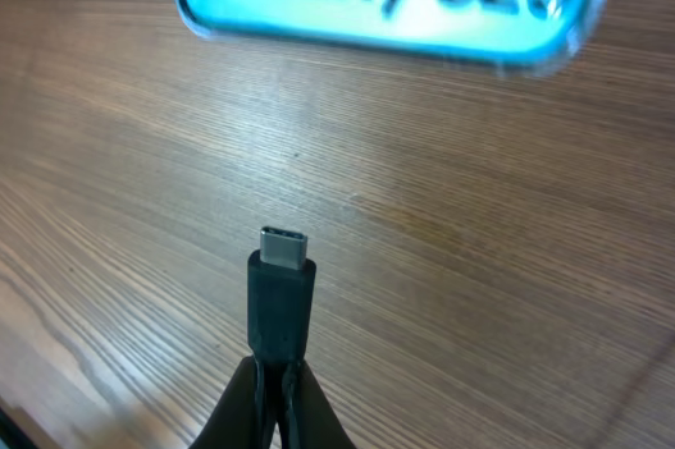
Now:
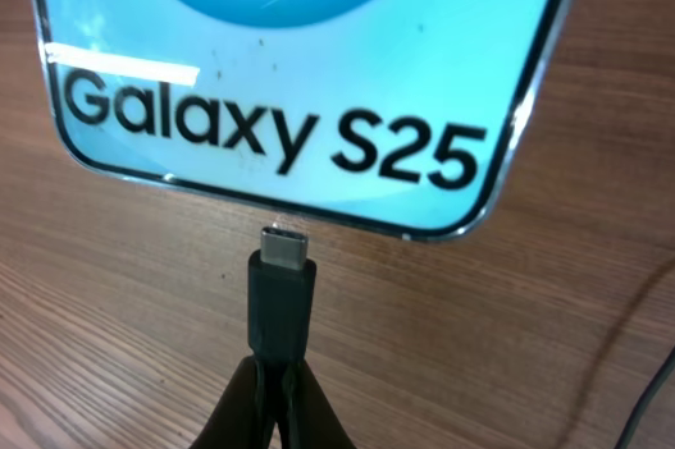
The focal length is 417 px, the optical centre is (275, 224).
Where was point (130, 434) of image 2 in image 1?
[183, 391]
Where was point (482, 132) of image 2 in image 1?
moved
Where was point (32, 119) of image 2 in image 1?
[113, 86]
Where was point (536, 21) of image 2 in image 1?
out of view
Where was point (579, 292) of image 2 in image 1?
[671, 304]
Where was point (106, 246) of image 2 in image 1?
[175, 212]
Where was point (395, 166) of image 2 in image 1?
moved
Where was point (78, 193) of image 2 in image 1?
[152, 160]
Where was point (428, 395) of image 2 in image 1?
[488, 390]
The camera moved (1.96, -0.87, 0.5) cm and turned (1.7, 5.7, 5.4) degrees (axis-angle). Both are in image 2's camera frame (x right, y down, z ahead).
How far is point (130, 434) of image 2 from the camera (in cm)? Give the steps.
Match in image 1: (183, 391)
Lens distortion: small
Without the rotation = (183, 391) rotated by (-1.7, -5.7, -5.4) degrees = (155, 420)
Shift in x = 155 - 130 = 25 px
Pixels from centre = 155 - 275 = -120 px
Depth = (focal length × move right - pixels from centre × move ahead) / shift = (417 × 1.96 - (-120) × 0.5) / 25 = (817.32 - (-60)) / 25 = 877.32 / 25 = 35.1 cm
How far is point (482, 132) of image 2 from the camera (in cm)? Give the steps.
Match in image 1: it moved, so can't triangulate
Depth ≈ 5.3 cm
